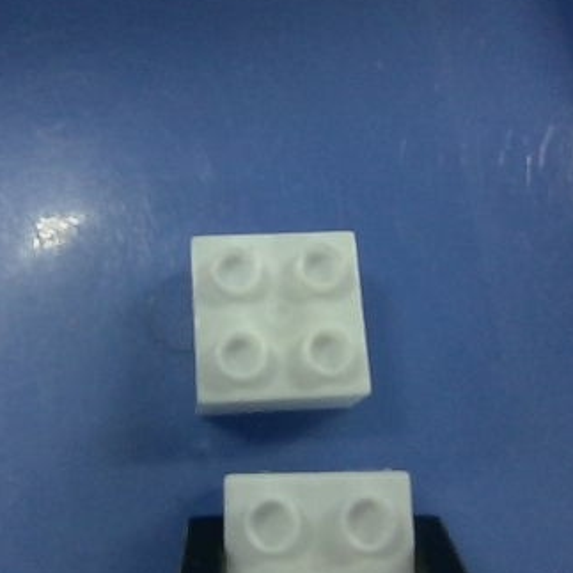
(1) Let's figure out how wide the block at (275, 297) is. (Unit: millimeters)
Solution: 32 mm
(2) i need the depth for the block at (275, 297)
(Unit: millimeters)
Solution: 154 mm
